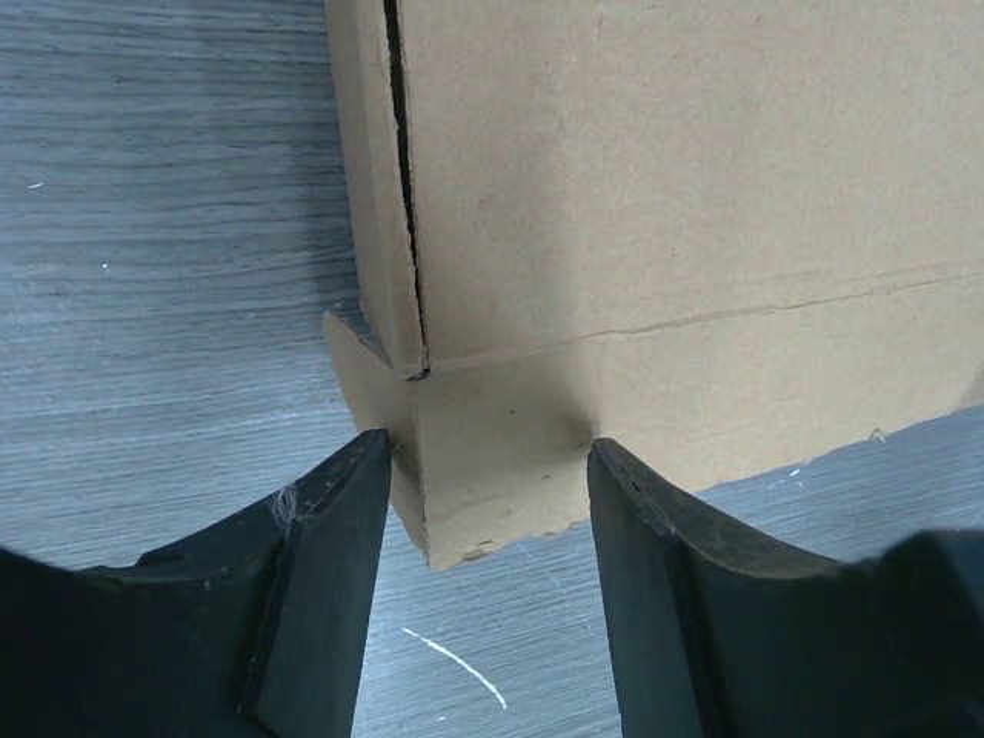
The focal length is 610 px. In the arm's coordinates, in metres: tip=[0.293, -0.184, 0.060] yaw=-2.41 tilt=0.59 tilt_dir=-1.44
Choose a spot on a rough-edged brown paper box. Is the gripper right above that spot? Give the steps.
Rough-edged brown paper box: at (678, 229)
Where the gripper would land: (483, 440)
Error right in the image ~ 0.039 m
Error up in the image ~ 0.052 m
Image right, in the arm's axes = (cos(yaw), sin(yaw)) = (cos(-2.41), sin(-2.41)) = (-0.744, -0.668)
Image up, in the arm's axes = (-sin(yaw), cos(yaw)) = (0.668, -0.744)
Move = error right * image right + error up * image up = 0.039 * (-0.744, -0.668) + 0.052 * (0.668, -0.744) = (0.006, -0.065) m
Goal = tip + move = (0.293, -0.184) + (0.006, -0.065) = (0.299, -0.249) m
Length of the move = sqrt(0.006**2 + (-0.065)**2) = 0.065 m
Lined up (within 0.02 m)? 0.065 >= 0.02, so no
